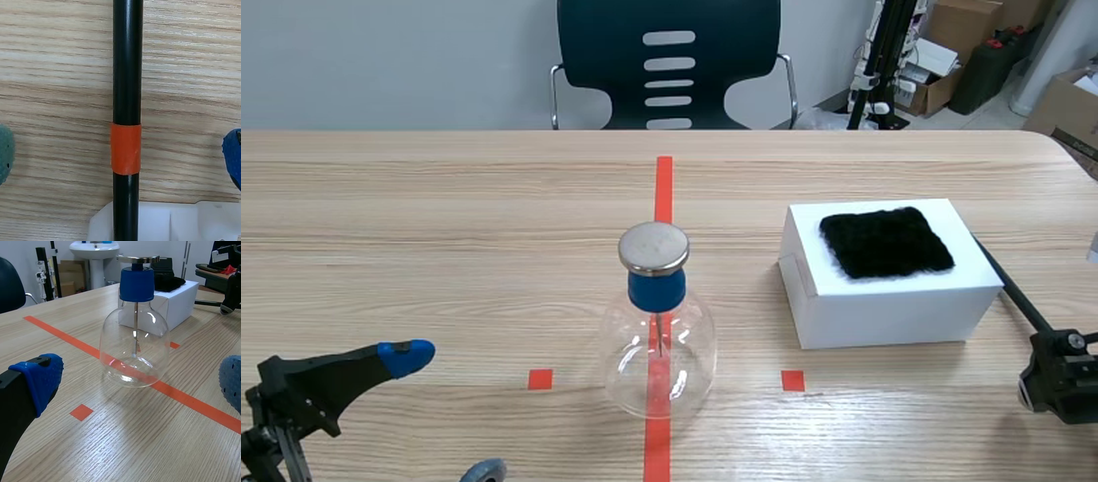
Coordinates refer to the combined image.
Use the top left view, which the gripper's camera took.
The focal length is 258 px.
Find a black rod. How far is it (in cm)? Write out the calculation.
Pixel: (126, 104)
Edge pixels: (112, 130), (140, 130)
Span in pixels = 140 − 112 = 28 px
Actual span ≈ 1.2 cm
Distance = focal length × actual span / span in pixels = 258 × 1.2 / 28 = 11.1 cm
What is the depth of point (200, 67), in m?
0.124
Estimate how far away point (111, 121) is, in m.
0.133
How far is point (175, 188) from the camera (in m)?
0.146
